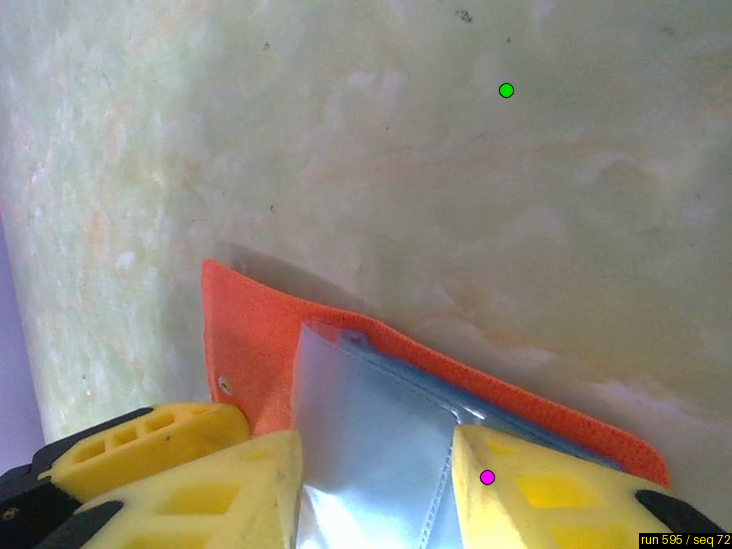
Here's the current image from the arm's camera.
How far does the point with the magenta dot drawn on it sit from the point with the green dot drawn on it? 7.1cm.
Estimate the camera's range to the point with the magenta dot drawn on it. 6.9cm.
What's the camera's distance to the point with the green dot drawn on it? 8.7cm.
